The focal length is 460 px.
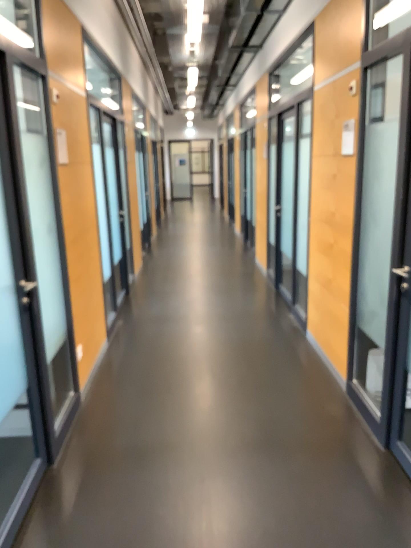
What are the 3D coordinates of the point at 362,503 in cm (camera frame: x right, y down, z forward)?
(73, 109, 214)

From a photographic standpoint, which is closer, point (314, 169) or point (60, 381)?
point (60, 381)

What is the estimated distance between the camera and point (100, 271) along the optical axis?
4.02 m

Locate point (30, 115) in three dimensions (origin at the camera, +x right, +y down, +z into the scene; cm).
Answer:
(-92, -80, 243)

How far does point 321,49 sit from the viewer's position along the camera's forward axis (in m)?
3.49

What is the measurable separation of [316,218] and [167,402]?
6.11 feet

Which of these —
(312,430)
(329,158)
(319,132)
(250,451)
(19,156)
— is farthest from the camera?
(319,132)

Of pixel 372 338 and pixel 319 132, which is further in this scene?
pixel 319 132

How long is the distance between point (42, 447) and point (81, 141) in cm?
215

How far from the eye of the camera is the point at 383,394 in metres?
2.48

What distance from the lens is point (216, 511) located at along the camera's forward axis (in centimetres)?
212

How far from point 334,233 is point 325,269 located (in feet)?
1.25

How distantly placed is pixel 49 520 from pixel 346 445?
62.2 inches

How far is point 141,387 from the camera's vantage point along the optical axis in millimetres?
3314

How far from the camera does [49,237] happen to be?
8.71ft

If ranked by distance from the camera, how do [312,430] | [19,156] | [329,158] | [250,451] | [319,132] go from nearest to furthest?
1. [19,156]
2. [250,451]
3. [312,430]
4. [329,158]
5. [319,132]

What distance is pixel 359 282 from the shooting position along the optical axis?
297cm

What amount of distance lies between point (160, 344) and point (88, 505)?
1.94 meters

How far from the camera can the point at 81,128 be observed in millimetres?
3461

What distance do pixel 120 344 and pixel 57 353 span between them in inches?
55.2

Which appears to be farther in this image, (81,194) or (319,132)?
(319,132)

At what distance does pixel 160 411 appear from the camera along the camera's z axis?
3.00 m

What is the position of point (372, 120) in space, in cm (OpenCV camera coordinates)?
(118, -104, 326)
